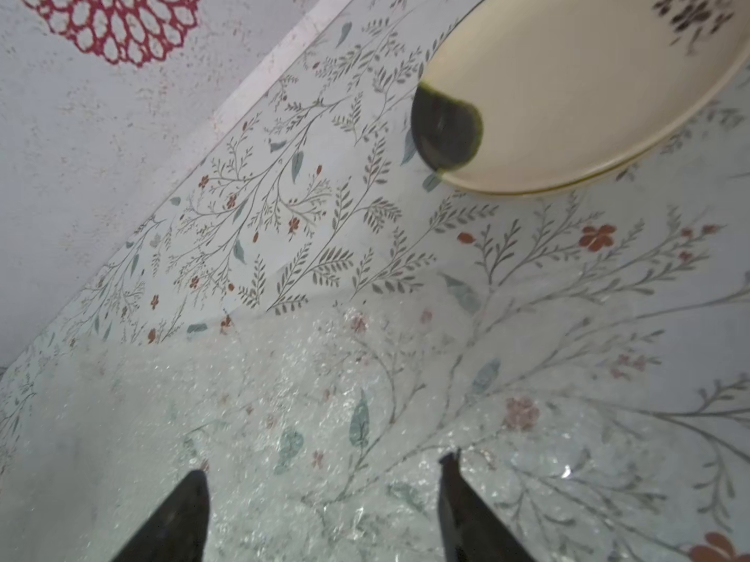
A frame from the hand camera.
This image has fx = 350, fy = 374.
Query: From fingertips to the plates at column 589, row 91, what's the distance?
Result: About 237 millimetres from the plates at column 589, row 91.
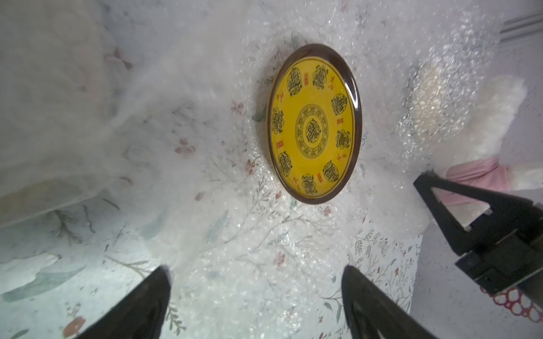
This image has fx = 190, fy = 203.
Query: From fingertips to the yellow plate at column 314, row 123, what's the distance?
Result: About 157 millimetres from the yellow plate at column 314, row 123.
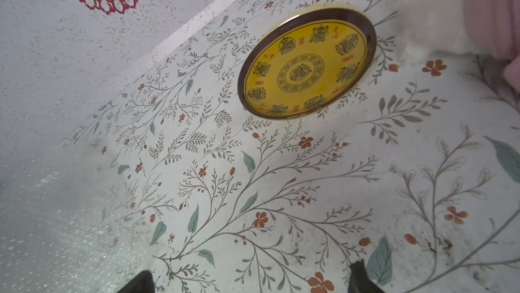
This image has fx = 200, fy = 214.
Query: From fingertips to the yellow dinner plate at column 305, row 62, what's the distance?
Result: About 207 millimetres from the yellow dinner plate at column 305, row 62.
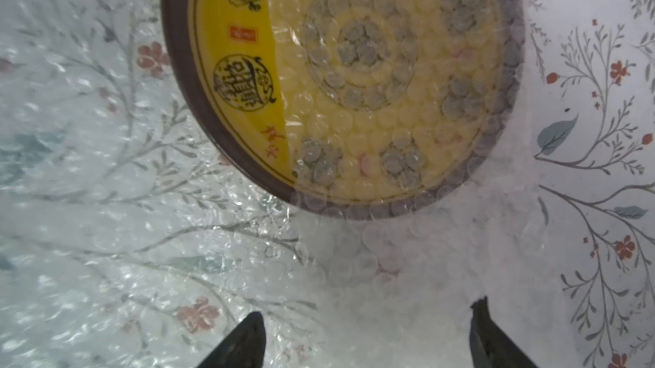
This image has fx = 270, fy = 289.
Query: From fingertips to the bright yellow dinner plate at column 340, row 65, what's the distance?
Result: About 106 millimetres from the bright yellow dinner plate at column 340, row 65.
